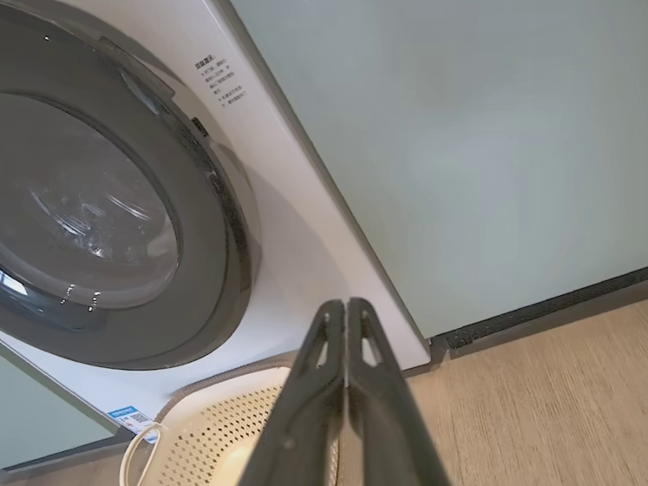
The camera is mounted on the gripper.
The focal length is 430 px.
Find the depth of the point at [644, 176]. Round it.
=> around 44 centimeters
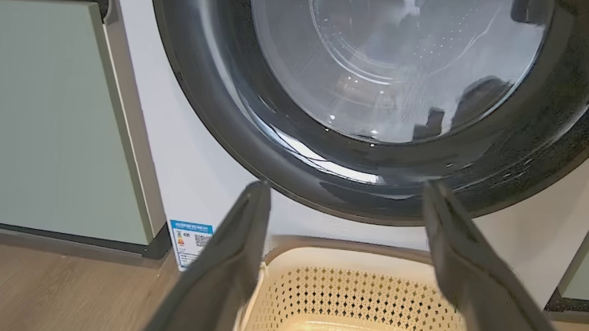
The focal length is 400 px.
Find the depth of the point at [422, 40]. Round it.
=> around 40 centimeters
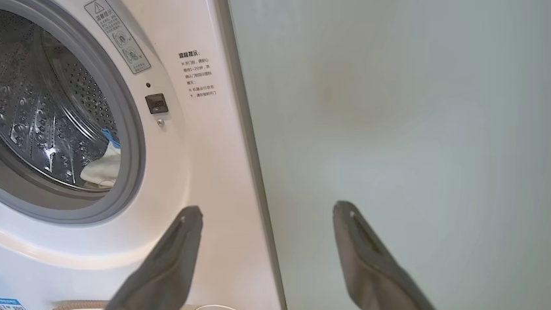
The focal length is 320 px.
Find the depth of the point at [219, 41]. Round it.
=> around 31 centimeters
